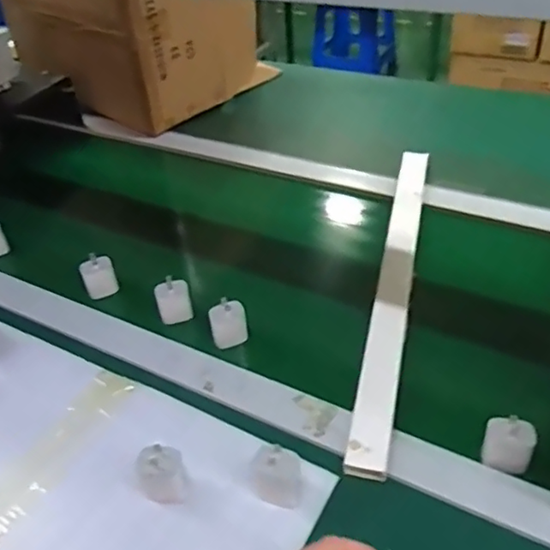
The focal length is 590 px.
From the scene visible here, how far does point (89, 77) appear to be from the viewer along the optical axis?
1.144 meters

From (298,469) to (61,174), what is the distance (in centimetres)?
85.4

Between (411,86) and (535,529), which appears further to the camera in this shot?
(411,86)

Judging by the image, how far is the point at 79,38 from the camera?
3.511ft

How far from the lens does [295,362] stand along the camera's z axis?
3.922 ft

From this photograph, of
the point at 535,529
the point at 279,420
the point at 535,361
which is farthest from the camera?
the point at 535,361

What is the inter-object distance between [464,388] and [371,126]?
0.715 m

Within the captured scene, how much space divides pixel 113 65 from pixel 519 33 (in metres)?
1.511

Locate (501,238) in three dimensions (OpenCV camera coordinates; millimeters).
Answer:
(308, -50, 817)

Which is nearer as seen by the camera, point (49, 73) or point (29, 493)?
point (29, 493)

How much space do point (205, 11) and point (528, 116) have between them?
0.690 metres

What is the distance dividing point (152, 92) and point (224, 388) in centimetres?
64.7

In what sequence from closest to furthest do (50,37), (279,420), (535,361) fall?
(279,420)
(535,361)
(50,37)

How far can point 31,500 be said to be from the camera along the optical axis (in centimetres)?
57.7

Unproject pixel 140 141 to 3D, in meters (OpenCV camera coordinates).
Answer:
(-0.264, -0.262, 1.149)

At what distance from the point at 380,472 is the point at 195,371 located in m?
0.235

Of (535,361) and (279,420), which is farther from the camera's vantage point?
(535,361)

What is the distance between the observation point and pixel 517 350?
77.6cm

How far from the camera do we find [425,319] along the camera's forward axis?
2.578 feet

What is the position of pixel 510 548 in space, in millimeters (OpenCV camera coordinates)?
(201, 234, 528)

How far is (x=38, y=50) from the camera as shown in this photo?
3.579ft

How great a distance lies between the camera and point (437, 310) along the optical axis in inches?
30.67

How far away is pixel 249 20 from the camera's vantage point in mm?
1151
